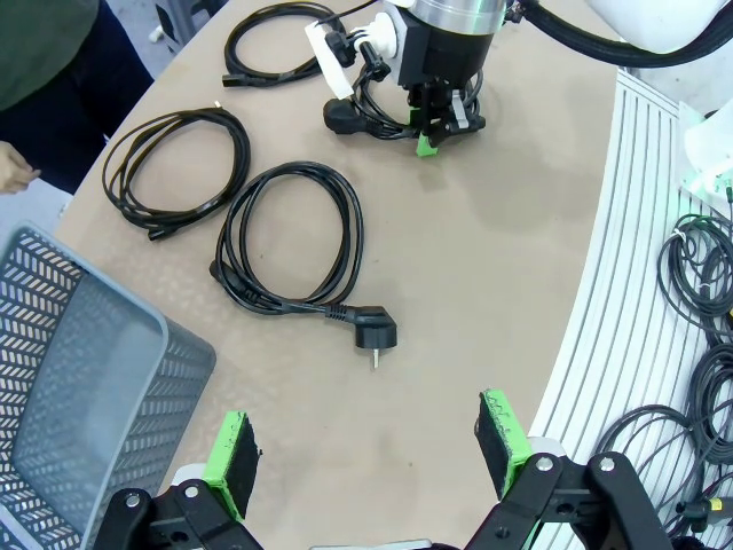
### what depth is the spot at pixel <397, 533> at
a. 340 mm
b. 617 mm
a.

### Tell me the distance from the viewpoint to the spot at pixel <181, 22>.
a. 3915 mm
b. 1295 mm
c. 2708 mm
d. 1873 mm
b.

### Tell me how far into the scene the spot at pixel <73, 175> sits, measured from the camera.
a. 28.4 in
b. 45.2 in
a.

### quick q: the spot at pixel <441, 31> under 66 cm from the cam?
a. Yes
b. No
a.

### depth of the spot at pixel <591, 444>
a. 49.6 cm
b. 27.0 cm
a.

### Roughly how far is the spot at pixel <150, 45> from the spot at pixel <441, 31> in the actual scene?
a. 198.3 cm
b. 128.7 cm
a.

